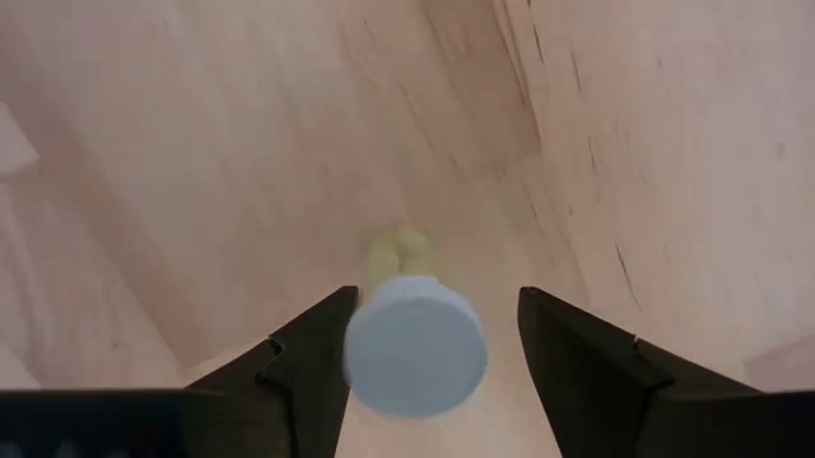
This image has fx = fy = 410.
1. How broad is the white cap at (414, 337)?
To fit around the white cap at (414, 337), the fingers should spread 2.5 cm.
